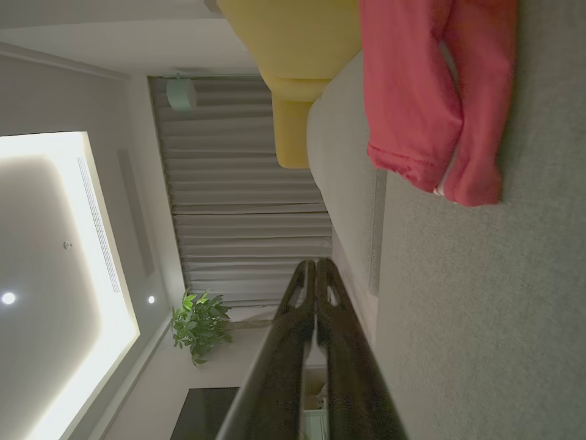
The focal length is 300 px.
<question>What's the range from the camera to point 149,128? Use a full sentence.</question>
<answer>The picture puts point 149,128 at a depth of 355 cm.</answer>
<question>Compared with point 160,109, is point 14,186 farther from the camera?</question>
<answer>No.</answer>
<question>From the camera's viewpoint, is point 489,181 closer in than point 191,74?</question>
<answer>Yes.</answer>
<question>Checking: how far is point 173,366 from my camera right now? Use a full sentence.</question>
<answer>The z-distance from the camera to point 173,366 is 326 cm.</answer>
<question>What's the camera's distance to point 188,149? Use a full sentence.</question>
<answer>Point 188,149 lies at roughly 366 cm from the camera.</answer>
